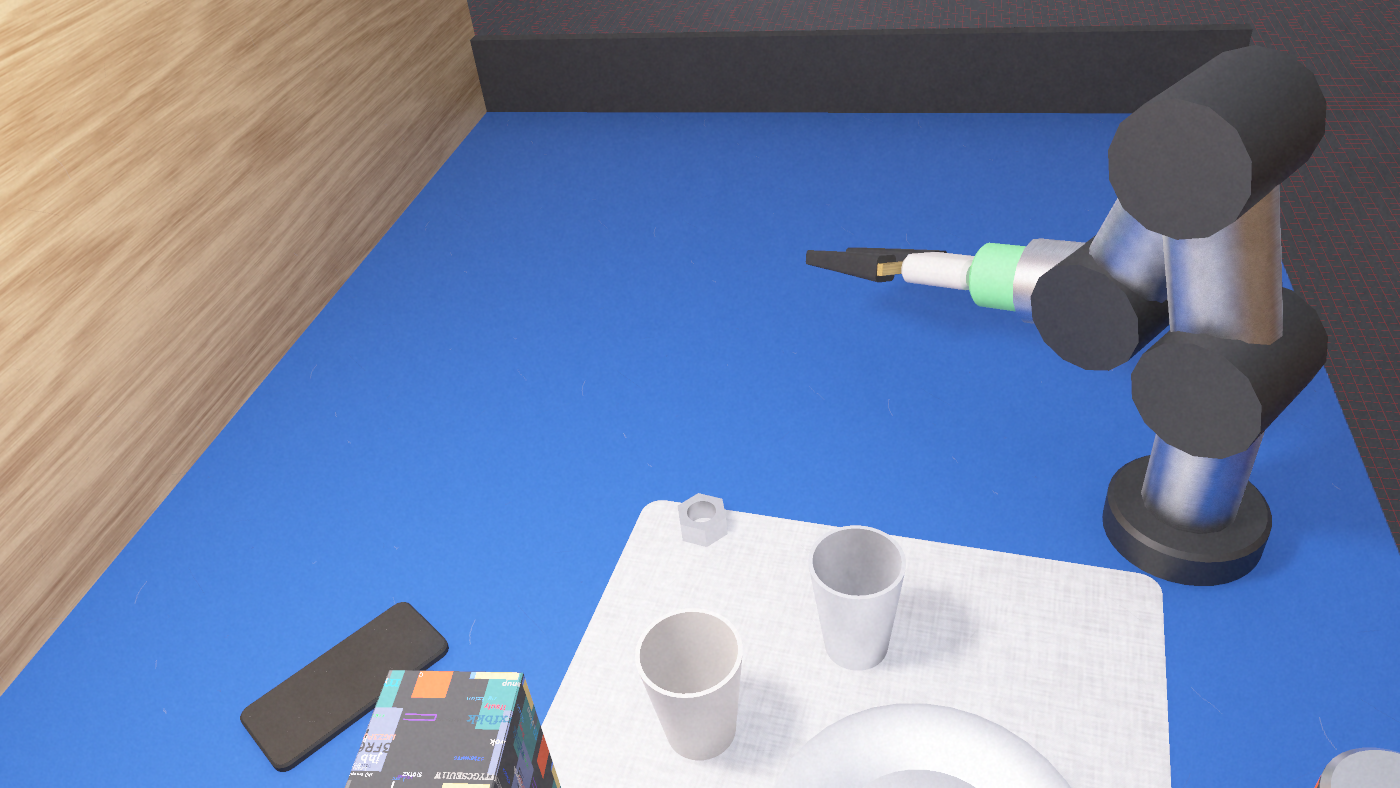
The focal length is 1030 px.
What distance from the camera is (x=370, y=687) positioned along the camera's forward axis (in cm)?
77.4

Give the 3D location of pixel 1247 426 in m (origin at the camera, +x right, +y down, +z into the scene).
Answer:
(0.360, 0.021, 0.678)

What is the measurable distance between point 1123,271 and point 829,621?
12.82 inches

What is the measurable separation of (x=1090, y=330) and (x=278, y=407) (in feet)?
2.581

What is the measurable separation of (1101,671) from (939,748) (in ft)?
0.457

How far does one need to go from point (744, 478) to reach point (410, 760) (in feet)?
1.605

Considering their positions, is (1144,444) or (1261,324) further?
(1144,444)

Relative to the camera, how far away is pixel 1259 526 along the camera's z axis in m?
0.781

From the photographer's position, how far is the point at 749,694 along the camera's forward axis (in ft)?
2.454

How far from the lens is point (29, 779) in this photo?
0.749 metres

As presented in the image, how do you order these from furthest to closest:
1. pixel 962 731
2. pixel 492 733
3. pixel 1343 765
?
1. pixel 962 731
2. pixel 1343 765
3. pixel 492 733

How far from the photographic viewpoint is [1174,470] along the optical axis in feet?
2.493

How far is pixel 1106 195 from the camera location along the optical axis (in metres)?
1.242

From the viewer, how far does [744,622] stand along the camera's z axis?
79.8 centimetres

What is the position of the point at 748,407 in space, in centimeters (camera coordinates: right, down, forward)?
(4.7, 1.3, 99.8)

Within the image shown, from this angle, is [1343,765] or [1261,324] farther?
[1261,324]

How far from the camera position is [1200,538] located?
30.62 inches
